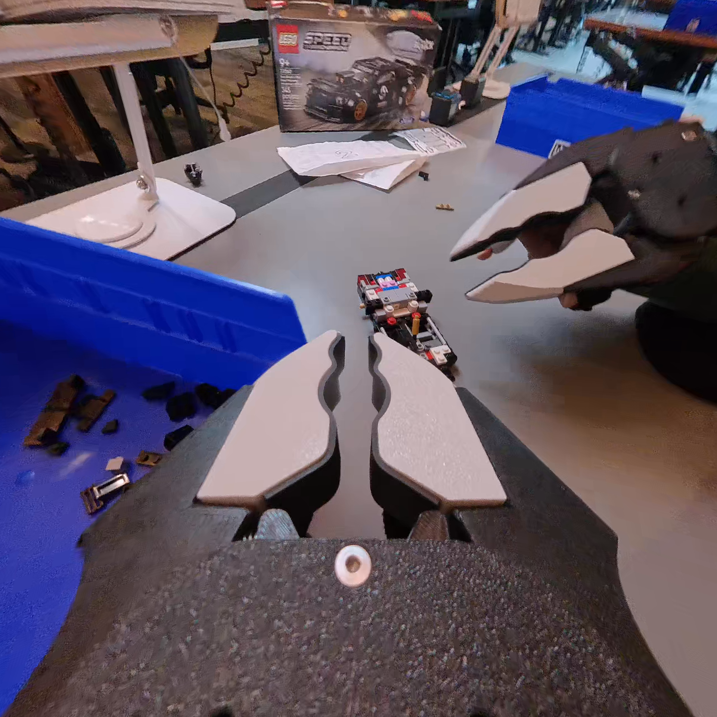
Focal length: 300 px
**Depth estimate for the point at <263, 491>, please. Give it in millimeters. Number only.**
64

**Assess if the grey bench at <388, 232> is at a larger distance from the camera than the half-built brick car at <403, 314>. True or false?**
True.

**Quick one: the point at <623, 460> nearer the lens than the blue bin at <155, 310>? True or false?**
False.

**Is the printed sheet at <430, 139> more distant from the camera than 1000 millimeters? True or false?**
False.

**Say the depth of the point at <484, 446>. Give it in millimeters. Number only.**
75

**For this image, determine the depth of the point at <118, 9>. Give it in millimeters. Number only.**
209

